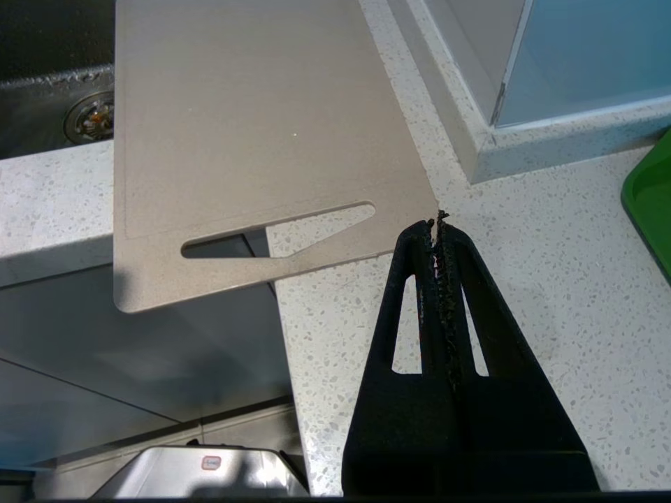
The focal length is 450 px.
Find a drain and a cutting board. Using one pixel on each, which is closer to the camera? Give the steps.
Drain: at (89, 126), depth ≈ 71.4 cm
Cutting board: at (263, 135), depth ≈ 39.6 cm
Depths: 39.6 < 71.4
Closer to the camera: cutting board
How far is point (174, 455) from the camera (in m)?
0.889
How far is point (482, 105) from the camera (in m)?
0.339
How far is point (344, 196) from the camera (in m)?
0.368
